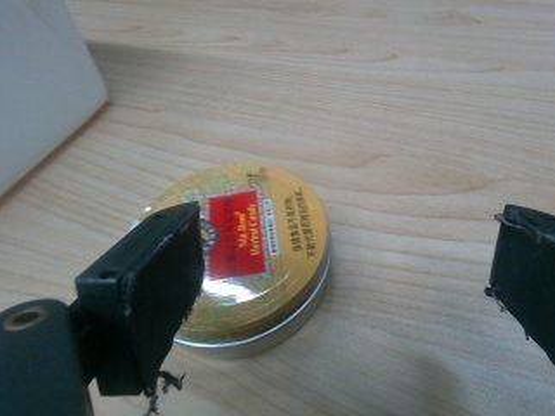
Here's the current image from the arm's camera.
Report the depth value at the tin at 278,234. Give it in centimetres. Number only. 12.9
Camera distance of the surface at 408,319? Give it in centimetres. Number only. 12.7
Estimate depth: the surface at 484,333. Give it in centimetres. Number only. 12.0
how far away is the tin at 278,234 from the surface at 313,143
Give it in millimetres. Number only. 80
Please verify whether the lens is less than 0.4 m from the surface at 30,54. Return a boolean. True
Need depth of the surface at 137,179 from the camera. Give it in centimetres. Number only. 19.3
